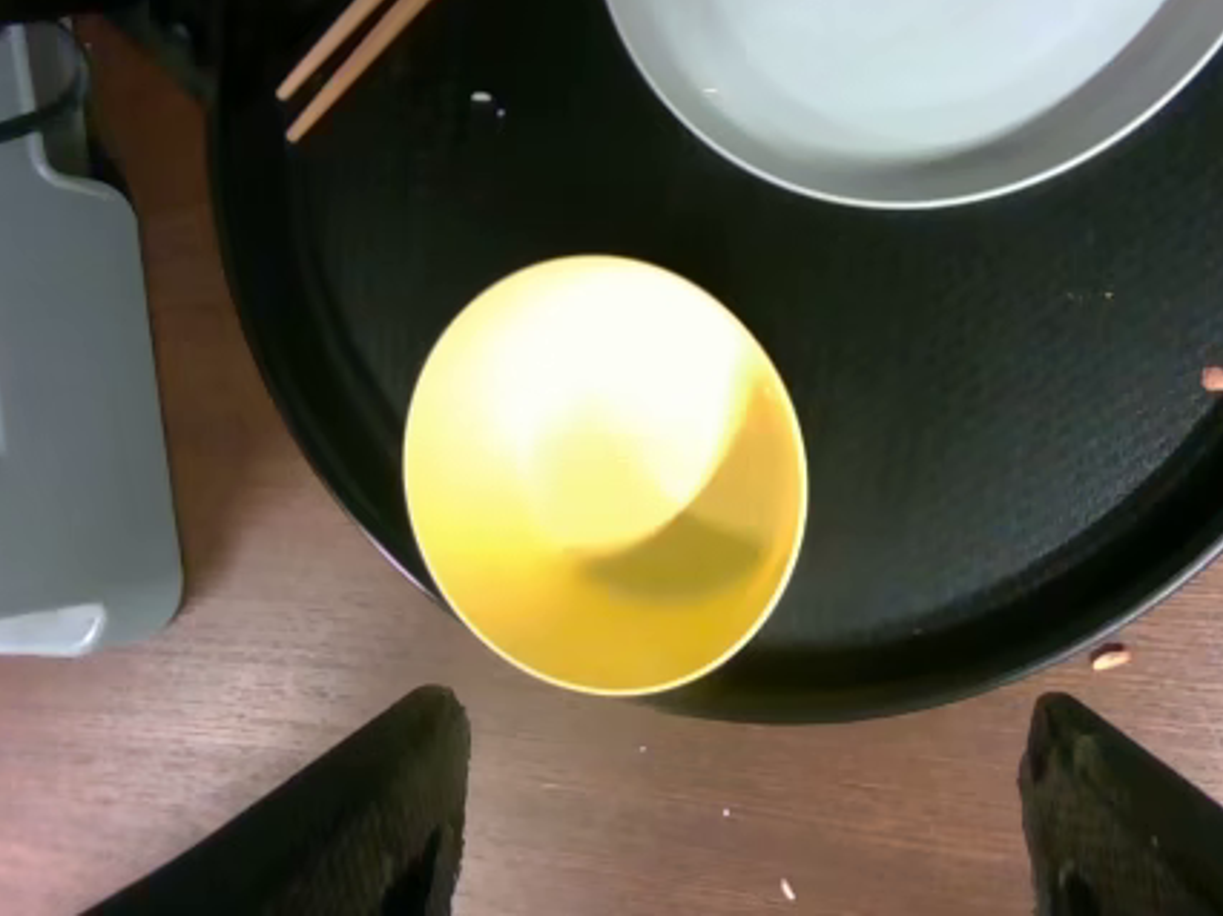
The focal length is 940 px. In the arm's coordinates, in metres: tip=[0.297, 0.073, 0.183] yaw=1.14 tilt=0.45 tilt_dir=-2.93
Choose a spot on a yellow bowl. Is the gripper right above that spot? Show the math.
Yellow bowl: at (604, 446)
Spot straight below the gripper: (920, 472)
Gap right in the image ~ -0.094 m
Gap up in the image ~ 0.006 m
Image right, in the arm's axes = (cos(yaw), sin(yaw)) = (cos(1.14), sin(1.14)) = (0.418, 0.909)
Image up, in the arm's axes = (-sin(yaw), cos(yaw)) = (-0.909, 0.418)
Move = gap right * image right + gap up * image up = -0.094 * (0.418, 0.909) + 0.006 * (-0.909, 0.418) = (-0.045, -0.083) m
New position = tip + move = (0.297, 0.073) + (-0.045, -0.083) = (0.252, -0.010) m
Distance to move = sqrt((-0.045)**2 + (-0.083)**2) = 0.094 m
Lined up (within 0.02 m)? 0.094 >= 0.02, so no
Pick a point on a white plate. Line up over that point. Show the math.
White plate: at (908, 38)
Spot straight below the gripper: (920, 472)
Gap right in the image ~ -0.005 m
Gap up in the image ~ 0.126 m
Image right, in the arm's axes = (cos(yaw), sin(yaw)) = (cos(1.14), sin(1.14)) = (0.418, 0.909)
Image up, in the arm's axes = (-sin(yaw), cos(yaw)) = (-0.909, 0.418)
Move = gap right * image right + gap up * image up = -0.005 * (0.418, 0.909) + 0.126 * (-0.909, 0.418) = (-0.117, 0.048) m
New position = tip + move = (0.297, 0.073) + (-0.117, 0.048) = (0.180, 0.121) m
Distance to move = sqrt((-0.117)**2 + 0.048**2) = 0.126 m
Lined up before moving (within 0.02 m)? 0.126 >= 0.02, so no
